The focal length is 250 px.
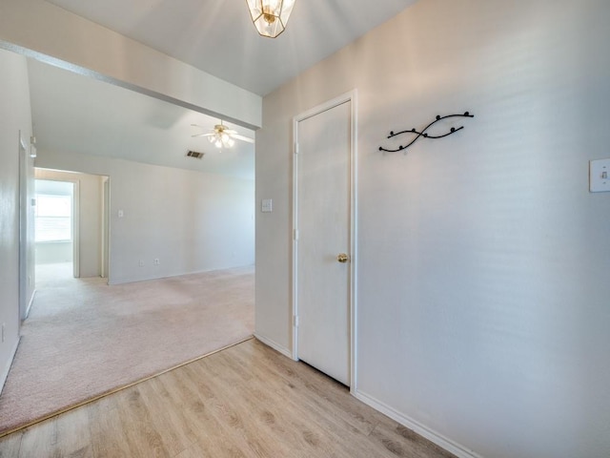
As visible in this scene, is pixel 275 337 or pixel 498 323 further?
pixel 275 337

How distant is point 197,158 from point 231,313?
12.0 feet

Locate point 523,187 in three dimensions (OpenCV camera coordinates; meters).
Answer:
(0.98, -0.19, 1.11)

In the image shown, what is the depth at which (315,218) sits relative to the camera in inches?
78.7

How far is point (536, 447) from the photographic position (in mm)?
1086

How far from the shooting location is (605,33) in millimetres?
940

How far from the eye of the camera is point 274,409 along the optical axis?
161cm

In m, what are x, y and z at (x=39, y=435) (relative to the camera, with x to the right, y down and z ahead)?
(-1.49, 1.16, 1.39)

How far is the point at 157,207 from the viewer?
5.30 meters

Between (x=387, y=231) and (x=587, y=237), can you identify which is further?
(x=387, y=231)

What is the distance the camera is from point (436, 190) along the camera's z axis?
1362mm

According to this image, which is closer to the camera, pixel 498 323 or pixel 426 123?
pixel 498 323

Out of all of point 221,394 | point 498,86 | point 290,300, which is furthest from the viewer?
point 290,300

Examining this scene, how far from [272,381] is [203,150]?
15.5 ft

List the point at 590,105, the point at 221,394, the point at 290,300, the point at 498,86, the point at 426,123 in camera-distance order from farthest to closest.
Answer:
the point at 290,300 > the point at 221,394 > the point at 426,123 > the point at 498,86 > the point at 590,105

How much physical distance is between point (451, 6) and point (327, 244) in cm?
155

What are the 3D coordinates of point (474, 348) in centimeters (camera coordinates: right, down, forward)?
(85, 60, 124)

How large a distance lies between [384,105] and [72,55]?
1.87 metres

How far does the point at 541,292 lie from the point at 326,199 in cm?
131

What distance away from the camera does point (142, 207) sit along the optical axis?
200 inches

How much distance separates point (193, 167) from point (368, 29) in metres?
5.04

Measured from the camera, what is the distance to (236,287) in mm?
4625

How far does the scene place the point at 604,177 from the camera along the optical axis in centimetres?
94
